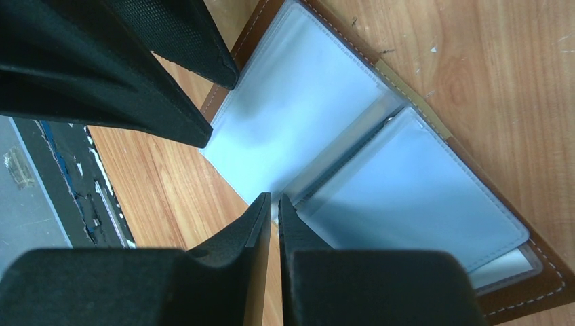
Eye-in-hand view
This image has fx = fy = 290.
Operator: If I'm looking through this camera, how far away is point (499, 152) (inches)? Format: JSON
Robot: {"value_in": 4.3}
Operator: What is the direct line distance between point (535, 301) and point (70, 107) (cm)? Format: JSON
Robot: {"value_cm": 17.0}
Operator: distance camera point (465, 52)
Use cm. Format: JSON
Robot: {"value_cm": 10.6}
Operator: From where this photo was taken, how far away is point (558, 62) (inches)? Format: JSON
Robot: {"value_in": 3.8}
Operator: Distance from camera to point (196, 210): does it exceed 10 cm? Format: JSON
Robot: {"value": true}
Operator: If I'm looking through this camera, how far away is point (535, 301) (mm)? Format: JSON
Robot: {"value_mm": 90}
